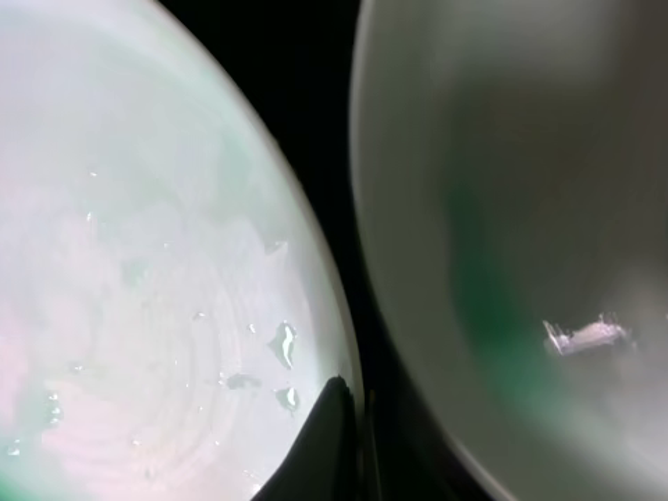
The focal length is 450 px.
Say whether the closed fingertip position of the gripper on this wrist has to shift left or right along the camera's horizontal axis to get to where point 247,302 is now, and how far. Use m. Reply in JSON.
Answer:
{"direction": "left", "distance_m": 0.024}

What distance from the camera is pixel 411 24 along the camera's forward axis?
0.287 feet

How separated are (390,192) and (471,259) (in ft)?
0.074

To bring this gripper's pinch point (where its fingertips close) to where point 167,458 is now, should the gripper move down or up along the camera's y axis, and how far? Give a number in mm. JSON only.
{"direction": "down", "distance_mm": 24}

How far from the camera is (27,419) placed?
0.443 feet

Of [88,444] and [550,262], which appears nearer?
[550,262]

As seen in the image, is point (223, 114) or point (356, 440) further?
point (223, 114)

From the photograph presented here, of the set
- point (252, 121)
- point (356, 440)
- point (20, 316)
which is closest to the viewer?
point (356, 440)

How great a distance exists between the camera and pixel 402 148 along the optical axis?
9.4cm

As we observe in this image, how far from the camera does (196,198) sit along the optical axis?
0.353 ft

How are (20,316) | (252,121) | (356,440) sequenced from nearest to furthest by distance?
(356,440) → (252,121) → (20,316)

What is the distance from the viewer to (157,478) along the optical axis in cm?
13.0

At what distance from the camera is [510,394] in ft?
0.331

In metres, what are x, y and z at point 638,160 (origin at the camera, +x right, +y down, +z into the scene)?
(0.058, -0.017, 0.083)

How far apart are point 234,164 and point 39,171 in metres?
0.053

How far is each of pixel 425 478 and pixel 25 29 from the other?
12.6 cm

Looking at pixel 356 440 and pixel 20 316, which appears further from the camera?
pixel 20 316

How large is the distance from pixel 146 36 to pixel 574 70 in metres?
0.089

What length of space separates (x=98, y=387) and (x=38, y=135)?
0.223 feet

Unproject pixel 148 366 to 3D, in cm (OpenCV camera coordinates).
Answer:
(-4.9, 3.1, 12.0)

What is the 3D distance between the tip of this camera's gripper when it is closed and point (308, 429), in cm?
2.7

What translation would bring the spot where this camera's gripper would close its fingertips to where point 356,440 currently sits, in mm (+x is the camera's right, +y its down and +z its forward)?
(1, -1, -15)

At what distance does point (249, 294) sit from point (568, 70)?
0.269ft

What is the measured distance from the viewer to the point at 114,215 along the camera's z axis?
113 millimetres

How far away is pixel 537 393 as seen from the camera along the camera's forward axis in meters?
0.100

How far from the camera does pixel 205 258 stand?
11.0 cm

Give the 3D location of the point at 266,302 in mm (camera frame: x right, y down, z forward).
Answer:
(-16, 12, 108)
